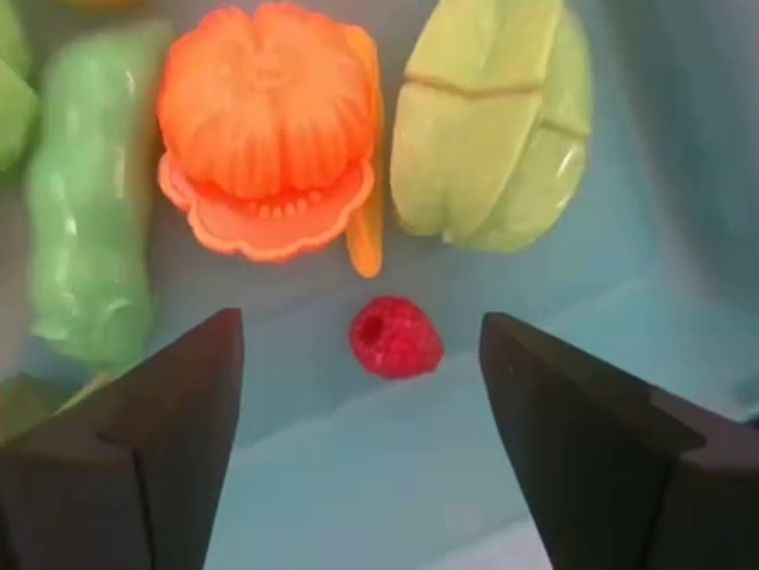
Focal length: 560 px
Query: Are the gripper fingertips closer than 20 millimetres to the orange pumpkin? Return JSON.
Result: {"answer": false}
Query: Along the gripper's pointing direction, would the small red raspberry lie beyond a 60 millimetres advance? Return JSON.
Result: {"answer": false}
Query: Which way to the small red raspberry from the tool tip, left or right? Return JSON.
Result: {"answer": "right"}
